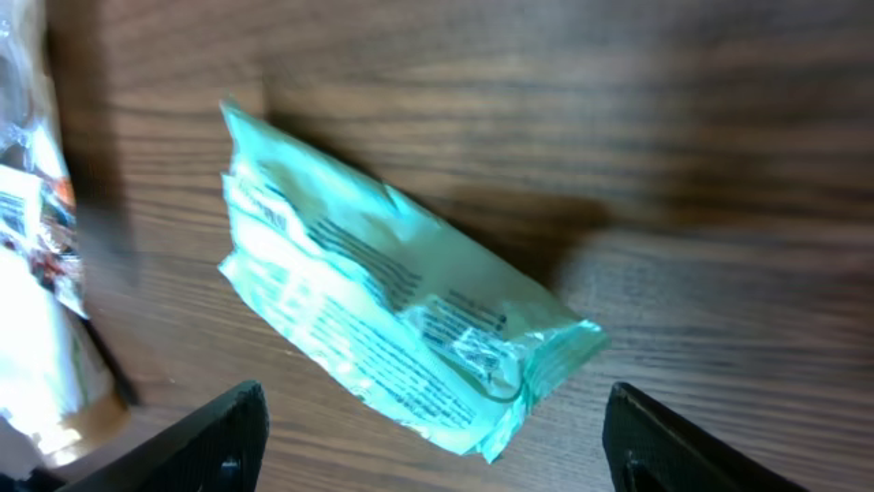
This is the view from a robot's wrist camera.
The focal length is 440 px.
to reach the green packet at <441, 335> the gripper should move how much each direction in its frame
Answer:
In the tool frame, the green packet at <441, 335> is offset from the fingertips by 0.2 centimetres right, 0.2 centimetres up and 2.3 centimetres forward.
